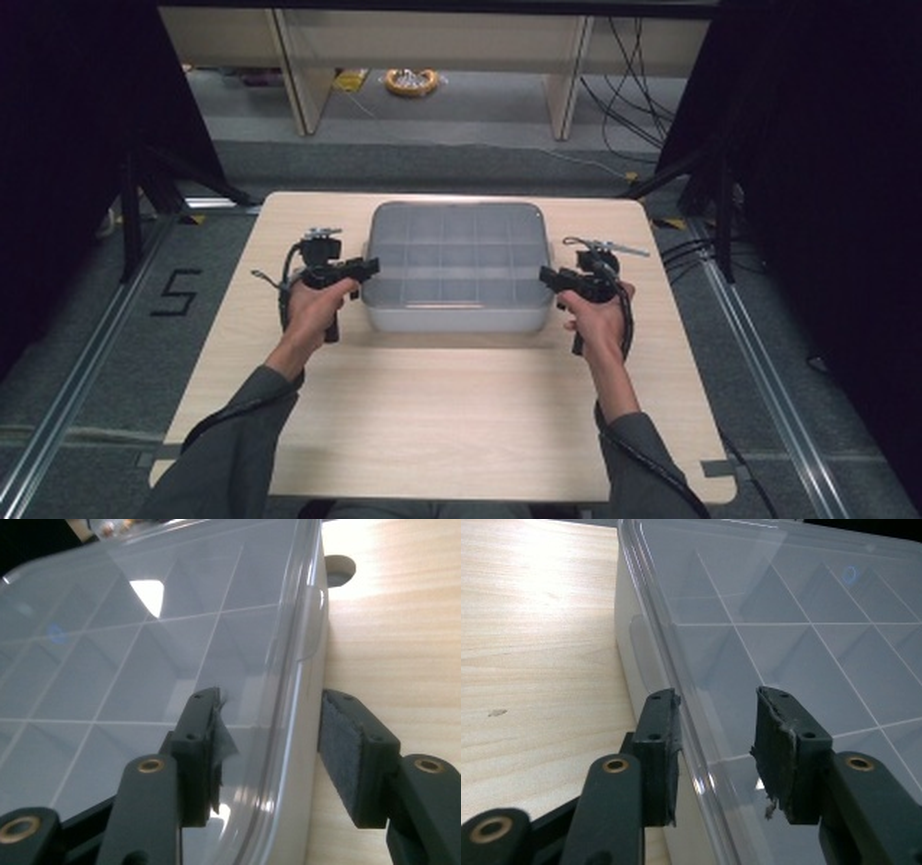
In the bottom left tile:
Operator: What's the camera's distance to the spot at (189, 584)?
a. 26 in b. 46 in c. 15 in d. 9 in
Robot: d
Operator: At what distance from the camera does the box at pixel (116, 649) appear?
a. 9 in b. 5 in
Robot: a
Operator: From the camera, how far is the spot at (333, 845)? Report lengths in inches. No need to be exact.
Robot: 6 in
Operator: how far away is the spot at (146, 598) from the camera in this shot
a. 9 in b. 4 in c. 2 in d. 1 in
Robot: a
